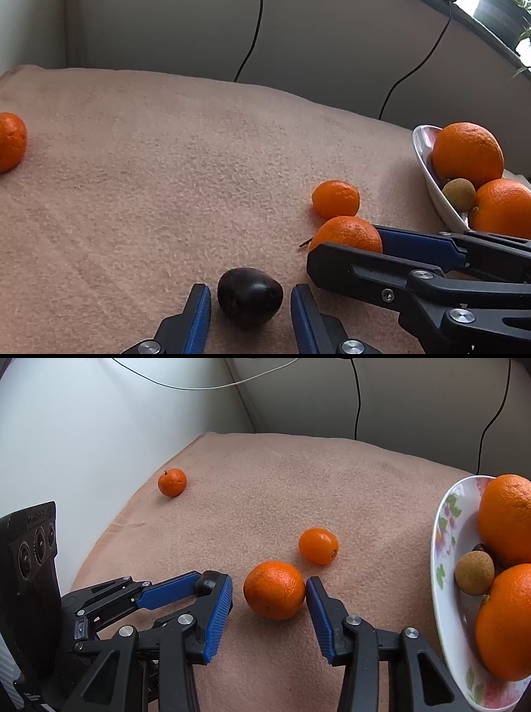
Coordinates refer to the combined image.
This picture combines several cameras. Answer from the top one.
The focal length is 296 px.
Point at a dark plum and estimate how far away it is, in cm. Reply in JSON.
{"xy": [250, 296], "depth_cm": 11.2}
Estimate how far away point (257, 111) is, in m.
0.231
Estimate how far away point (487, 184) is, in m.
0.178
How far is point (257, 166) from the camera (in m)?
0.187
